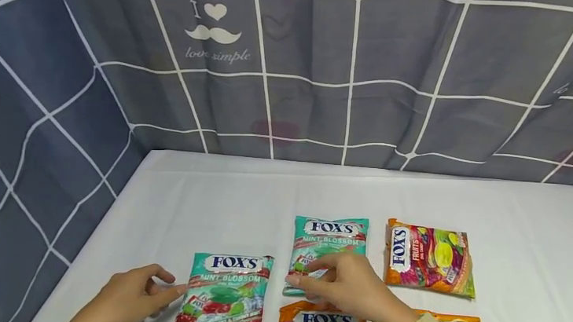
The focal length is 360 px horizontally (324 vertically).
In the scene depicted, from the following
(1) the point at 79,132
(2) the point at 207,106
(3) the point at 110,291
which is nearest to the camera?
(3) the point at 110,291

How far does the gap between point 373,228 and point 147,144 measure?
557 mm

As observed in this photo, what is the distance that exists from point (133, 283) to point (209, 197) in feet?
0.881

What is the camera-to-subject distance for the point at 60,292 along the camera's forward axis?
607mm

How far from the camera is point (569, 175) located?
70.0cm

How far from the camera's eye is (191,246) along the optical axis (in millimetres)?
648

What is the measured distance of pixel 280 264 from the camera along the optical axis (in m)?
0.614

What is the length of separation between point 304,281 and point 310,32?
399mm

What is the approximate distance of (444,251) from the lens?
0.597 meters

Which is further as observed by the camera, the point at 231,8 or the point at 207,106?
the point at 207,106

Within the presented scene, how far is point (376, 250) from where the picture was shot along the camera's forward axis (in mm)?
633

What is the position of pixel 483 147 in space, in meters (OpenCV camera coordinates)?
(0.376, -0.029, 0.662)

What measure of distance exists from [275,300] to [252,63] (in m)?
0.433

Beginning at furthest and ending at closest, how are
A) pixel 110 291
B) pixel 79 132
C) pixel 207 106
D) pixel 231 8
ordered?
1. pixel 207 106
2. pixel 79 132
3. pixel 231 8
4. pixel 110 291

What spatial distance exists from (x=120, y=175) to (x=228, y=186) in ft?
0.693

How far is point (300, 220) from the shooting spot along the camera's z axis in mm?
677

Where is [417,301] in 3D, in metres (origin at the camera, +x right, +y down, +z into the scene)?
(0.213, 0.254, 0.571)

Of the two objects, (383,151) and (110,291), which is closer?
(110,291)

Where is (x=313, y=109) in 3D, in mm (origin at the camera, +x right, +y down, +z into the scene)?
(51, -109, 681)

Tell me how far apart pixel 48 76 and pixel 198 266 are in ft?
1.292

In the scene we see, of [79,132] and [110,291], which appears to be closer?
[110,291]

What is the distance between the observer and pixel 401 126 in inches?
26.97

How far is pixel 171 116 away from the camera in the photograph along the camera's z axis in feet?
2.510
